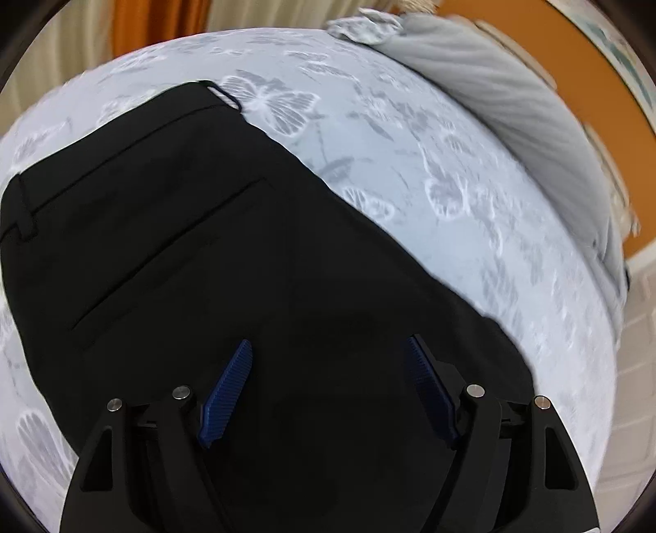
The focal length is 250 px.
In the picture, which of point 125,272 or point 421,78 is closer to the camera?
point 125,272

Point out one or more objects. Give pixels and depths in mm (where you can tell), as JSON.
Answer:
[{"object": "grey duvet", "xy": [513, 115], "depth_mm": 446}, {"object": "orange wall", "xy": [574, 74]}]

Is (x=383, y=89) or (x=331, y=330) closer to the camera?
(x=331, y=330)

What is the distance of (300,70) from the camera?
0.281 metres

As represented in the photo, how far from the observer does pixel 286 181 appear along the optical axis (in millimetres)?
162

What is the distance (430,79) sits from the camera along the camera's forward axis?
20.32 inches

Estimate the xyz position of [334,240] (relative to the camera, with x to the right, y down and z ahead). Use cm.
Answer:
(0.3, -2.2, 15.8)

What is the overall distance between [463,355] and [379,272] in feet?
0.296

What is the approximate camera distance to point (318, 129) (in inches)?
8.85

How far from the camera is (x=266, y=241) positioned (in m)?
0.143

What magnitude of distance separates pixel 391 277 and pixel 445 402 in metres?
0.104

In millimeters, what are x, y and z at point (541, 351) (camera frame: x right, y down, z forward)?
(272, 97, 230)

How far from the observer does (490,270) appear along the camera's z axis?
23.9 cm

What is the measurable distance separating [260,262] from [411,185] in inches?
7.06

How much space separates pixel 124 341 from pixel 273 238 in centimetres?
10.3

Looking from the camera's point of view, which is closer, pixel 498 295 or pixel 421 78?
pixel 498 295

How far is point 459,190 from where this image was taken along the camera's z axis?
28.2 centimetres

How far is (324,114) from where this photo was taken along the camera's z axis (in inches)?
9.49
